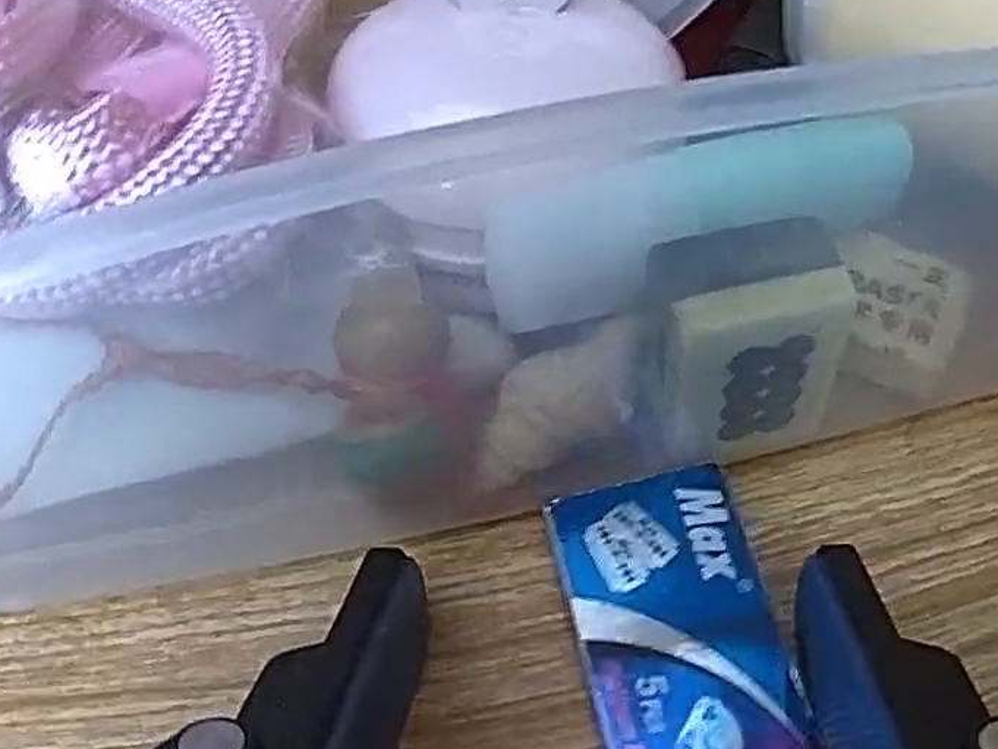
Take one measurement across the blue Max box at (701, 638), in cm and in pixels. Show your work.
True span ≈ 2.6 cm
Edges: (586, 669), (775, 619)
Apparent span = √((775 - 586)² + (669 - 619)²) = 196 px
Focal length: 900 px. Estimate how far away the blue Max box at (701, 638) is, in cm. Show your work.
Distance = focal length × true span / apparent span = 900 × 2.6 / 196 = 11.9 cm
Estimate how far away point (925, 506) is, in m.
0.14
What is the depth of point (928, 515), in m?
0.14
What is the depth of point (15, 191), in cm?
9.6
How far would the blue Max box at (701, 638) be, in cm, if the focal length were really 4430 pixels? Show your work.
Distance = focal length × true span / apparent span = 4430 × 2.6 / 196 = 58.8 cm
